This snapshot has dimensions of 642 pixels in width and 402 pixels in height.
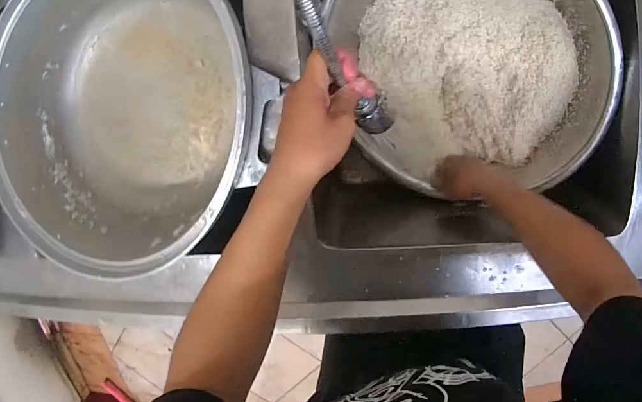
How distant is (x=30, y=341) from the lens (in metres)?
1.506

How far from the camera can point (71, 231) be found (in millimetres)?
573

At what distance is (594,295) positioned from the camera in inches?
12.86

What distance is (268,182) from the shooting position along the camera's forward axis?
35.0cm

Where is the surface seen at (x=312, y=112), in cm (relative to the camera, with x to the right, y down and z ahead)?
(-0.7, -7.7, 34.0)

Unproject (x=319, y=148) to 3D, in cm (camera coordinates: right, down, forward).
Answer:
(-0.1, -4.5, 34.2)

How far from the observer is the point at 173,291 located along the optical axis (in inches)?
21.73

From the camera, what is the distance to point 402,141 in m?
0.672

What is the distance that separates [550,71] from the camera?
1.767ft

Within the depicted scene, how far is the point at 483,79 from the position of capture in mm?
598

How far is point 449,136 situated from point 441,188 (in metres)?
0.117

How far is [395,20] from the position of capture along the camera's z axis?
60.4cm

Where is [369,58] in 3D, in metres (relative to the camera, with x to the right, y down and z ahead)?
(0.082, -0.247, 0.650)
